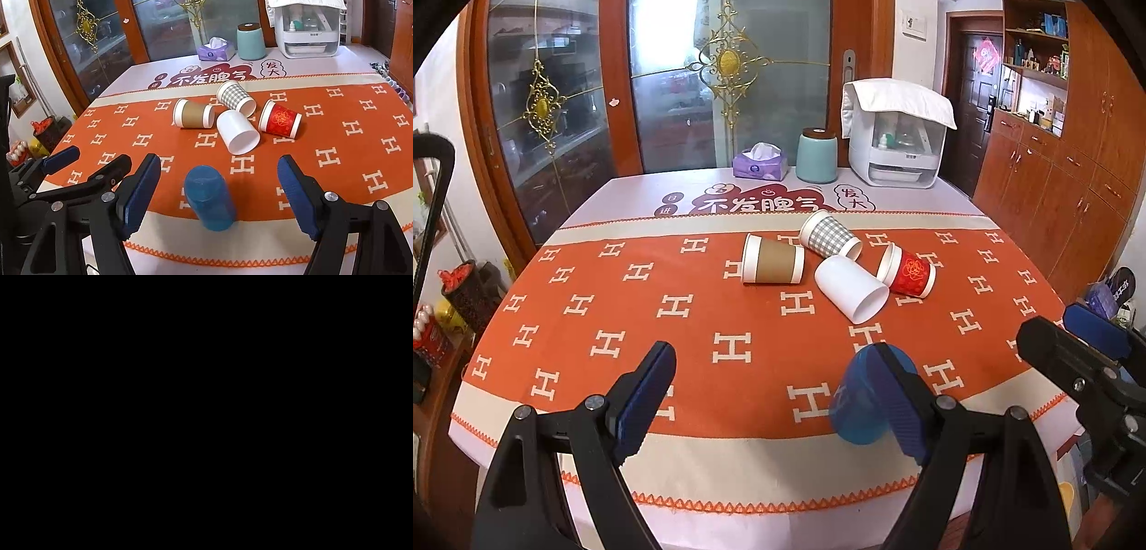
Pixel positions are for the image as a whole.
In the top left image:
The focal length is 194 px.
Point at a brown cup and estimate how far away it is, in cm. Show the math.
Location: (194, 114)
Edges: (173, 112), (214, 115)
Size in the image = √((214 − 173)² + (115 − 112)²) = 41 px
Real size ≈ 9.7 cm
Depth = focal length × real size ÷ size in the image = 194 × 9.7 ÷ 41 = 45.9 cm
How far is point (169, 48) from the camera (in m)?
0.95
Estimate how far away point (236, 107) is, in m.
0.45
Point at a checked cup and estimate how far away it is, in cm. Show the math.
Location: (236, 97)
Edges: (222, 85), (251, 114)
Size in the image = √((251 − 222)² + (114 − 85)²) = 41 px
Real size ≈ 10.4 cm
Depth = focal length × real size ÷ size in the image = 194 × 10.4 ÷ 41 = 49.2 cm
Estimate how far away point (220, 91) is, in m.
0.49
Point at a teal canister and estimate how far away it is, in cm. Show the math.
Location: (251, 41)
Edges: (237, 42), (264, 40)
Size in the image = √((264 − 237)² + (42 − 40)²) = 27 px
Real size ≈ 10.6 cm
Depth = focal length × real size ÷ size in the image = 194 × 10.6 ÷ 27 = 76.2 cm
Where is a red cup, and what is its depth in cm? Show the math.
Location: (280, 120)
Edges: (274, 135), (284, 107)
Size in the image = √((284 − 274)² + (135 − 107)²) = 30 px
Real size ≈ 6.2 cm
Depth = focal length × real size ÷ size in the image = 194 × 6.2 ÷ 30 = 40.1 cm
